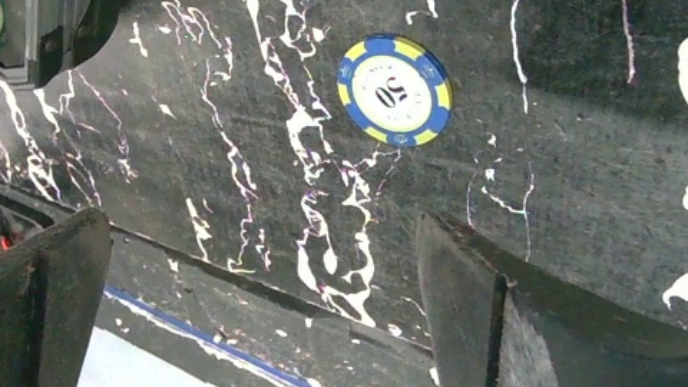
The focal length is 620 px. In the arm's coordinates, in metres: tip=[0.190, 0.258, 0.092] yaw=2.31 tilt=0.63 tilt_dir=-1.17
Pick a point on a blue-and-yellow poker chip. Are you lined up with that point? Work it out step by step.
Blue-and-yellow poker chip: at (394, 88)
Where the gripper would land, going straight down: (398, 80)
Gap right in the picture ≈ -0.001 m
Gap up in the picture ≈ -0.003 m
Picture right, in the arm's axes = (cos(yaw), sin(yaw)) = (cos(2.31), sin(2.31)) = (-0.674, 0.739)
Picture up, in the arm's axes = (-sin(yaw), cos(yaw)) = (-0.739, -0.674)
Move = gap right × picture right + gap up × picture up = -0.001 × (-0.674, 0.739) + (-0.003) × (-0.739, -0.674) = (0.003, 0.001) m
New position = tip + move = (0.190, 0.258) + (0.003, 0.001) = (0.193, 0.259) m
Length of the move = √(0.003² + 0.001²) = 0.003 m
Lined up (within 0.02 m)? 0.003 < 0.02, so yes
